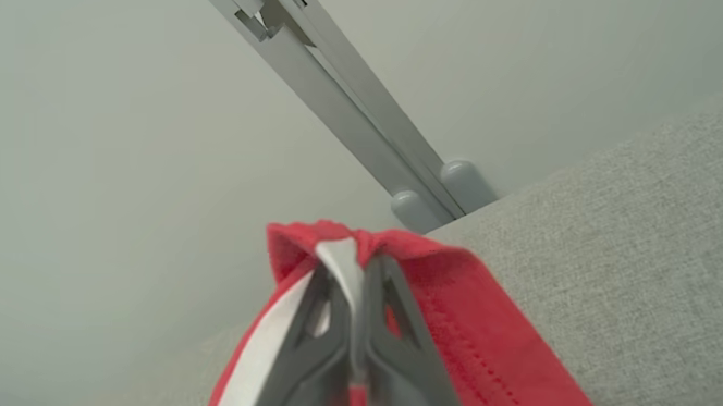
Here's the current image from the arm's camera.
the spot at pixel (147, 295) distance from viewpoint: 0.79 m
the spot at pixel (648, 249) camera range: 0.21 m
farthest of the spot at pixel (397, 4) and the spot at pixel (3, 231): the spot at pixel (3, 231)
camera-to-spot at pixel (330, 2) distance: 0.51 m
